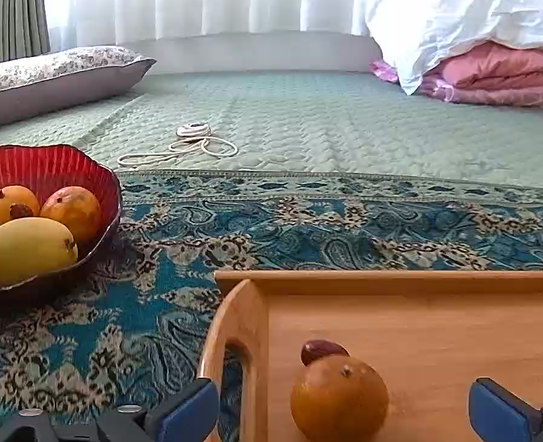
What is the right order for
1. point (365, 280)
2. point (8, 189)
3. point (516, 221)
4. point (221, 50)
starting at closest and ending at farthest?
point (365, 280), point (8, 189), point (516, 221), point (221, 50)

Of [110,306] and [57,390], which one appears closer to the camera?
[57,390]

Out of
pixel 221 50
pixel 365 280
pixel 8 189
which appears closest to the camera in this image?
pixel 365 280

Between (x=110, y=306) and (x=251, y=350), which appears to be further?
(x=110, y=306)

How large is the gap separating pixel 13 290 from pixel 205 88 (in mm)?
1044

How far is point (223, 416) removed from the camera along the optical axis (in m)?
0.25

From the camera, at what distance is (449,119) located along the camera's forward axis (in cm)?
100.7

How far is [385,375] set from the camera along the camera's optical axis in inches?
10.71

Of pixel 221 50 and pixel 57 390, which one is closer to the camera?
pixel 57 390

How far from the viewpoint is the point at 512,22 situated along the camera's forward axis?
1.16 meters

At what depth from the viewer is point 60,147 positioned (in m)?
0.48

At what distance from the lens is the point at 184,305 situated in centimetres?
34.9

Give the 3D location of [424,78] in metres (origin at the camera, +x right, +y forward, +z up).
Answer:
(0.441, 1.253, 0.437)

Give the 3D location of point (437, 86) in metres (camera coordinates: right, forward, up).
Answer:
(0.469, 1.222, 0.404)

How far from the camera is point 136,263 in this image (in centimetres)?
40.6

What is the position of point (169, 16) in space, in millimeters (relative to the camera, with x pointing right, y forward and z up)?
(-383, 1479, 729)

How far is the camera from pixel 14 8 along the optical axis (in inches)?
49.42

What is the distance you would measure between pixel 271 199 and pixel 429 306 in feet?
0.82

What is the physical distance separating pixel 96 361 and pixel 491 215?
43.6 centimetres

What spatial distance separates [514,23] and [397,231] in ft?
3.68

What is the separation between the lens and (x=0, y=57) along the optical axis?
1289 millimetres

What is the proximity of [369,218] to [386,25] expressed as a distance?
1110 mm

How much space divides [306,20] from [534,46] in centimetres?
76.7
